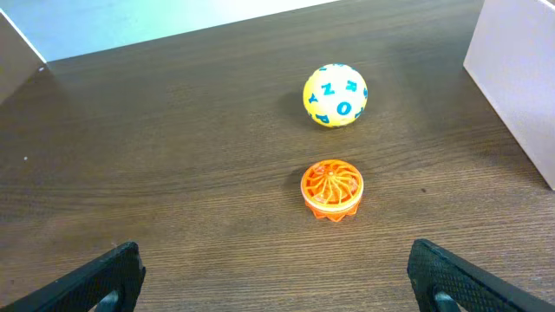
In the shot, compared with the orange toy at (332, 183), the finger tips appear lower.
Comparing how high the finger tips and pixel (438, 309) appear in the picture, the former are higher.
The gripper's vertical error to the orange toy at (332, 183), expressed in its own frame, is 1.9 inches down.
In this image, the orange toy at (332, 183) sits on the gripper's right.
